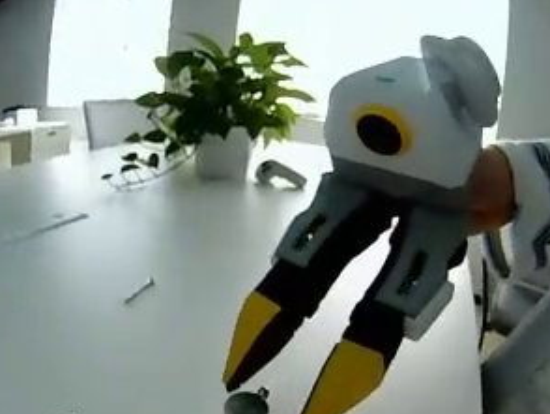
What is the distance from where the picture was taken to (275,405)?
0.24m

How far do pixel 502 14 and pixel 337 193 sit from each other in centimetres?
261.2

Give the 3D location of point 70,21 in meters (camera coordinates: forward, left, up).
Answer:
(3.519, 2.086, 2.107)

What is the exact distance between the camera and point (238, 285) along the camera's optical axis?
1.332ft

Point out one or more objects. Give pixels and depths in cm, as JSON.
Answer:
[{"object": "loose cotter pin", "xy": [141, 293], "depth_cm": 36.6}]

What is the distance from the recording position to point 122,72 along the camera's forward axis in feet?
10.91

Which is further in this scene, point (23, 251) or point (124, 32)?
point (124, 32)

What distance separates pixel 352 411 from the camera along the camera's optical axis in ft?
0.79

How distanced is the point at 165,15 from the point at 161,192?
289.5 centimetres

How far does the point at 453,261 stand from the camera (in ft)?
0.61

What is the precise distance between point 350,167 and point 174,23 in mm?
3158

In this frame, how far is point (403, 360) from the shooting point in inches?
12.04

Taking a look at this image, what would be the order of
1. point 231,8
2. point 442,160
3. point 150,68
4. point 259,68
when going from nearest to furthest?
point 442,160
point 259,68
point 231,8
point 150,68

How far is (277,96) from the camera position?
88.3 cm

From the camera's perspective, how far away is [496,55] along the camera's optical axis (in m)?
2.08

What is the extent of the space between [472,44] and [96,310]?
346mm

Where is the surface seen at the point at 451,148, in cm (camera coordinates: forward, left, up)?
(16.6, -7.9, 2.9)

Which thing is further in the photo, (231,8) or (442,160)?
(231,8)
